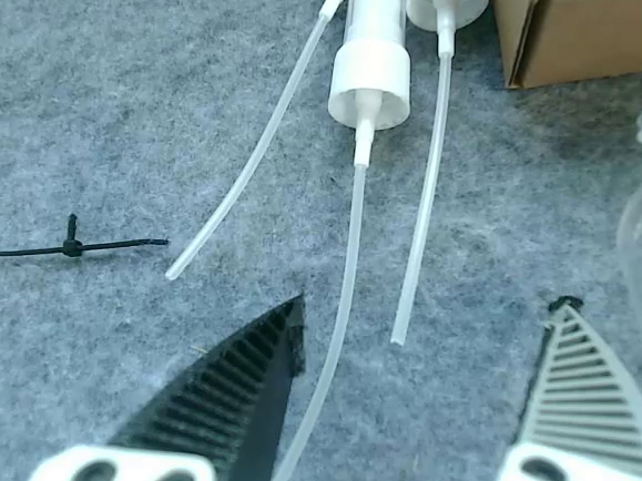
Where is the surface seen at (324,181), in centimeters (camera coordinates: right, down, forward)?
(0.1, -1.8, 15.1)

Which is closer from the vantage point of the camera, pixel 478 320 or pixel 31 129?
pixel 478 320

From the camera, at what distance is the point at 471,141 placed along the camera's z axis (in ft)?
0.472

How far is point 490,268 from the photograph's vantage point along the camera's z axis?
13.5cm

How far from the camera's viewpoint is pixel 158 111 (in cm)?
16.9

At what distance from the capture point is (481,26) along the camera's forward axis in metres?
0.151

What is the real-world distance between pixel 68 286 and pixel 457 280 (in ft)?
0.398

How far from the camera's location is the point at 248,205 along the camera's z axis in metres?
0.154

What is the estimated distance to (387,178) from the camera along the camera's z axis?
147 millimetres

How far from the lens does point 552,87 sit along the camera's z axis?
14.2 centimetres

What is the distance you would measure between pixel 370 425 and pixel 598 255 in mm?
74

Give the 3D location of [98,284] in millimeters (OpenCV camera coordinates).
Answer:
(-71, 14, 159)

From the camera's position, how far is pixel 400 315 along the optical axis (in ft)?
0.451

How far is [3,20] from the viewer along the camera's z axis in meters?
0.194

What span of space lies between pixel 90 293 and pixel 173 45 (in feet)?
0.289

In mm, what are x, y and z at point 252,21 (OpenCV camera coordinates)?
(-23, -74, 169)

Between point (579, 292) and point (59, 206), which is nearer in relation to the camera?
point (579, 292)

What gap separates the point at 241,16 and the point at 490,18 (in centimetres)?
8.1

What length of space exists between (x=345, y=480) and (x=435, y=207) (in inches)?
3.04

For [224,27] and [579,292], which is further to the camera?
[224,27]

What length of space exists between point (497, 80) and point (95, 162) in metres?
0.131
